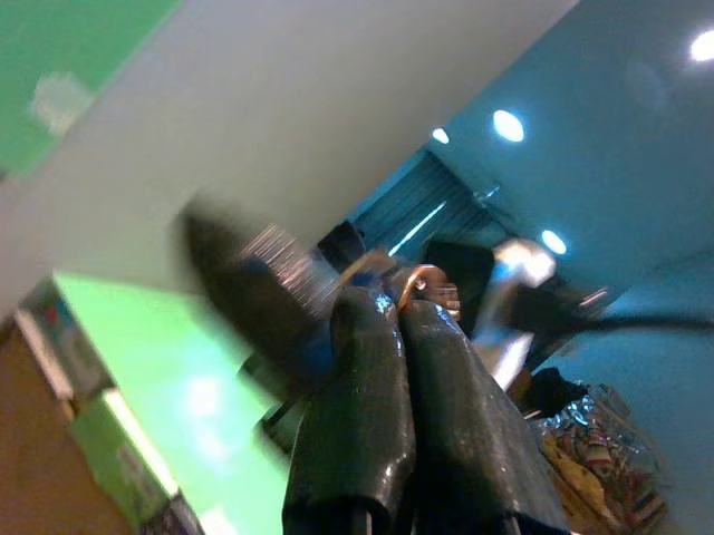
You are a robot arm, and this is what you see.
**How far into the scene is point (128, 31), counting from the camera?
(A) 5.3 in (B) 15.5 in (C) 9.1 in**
B

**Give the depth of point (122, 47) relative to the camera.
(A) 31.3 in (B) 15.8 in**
B

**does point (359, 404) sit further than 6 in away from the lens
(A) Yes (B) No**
B

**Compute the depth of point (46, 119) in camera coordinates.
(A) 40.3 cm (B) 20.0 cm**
A

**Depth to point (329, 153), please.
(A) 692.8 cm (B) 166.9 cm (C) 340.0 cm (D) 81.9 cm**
D

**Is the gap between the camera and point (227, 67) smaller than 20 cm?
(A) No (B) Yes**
A

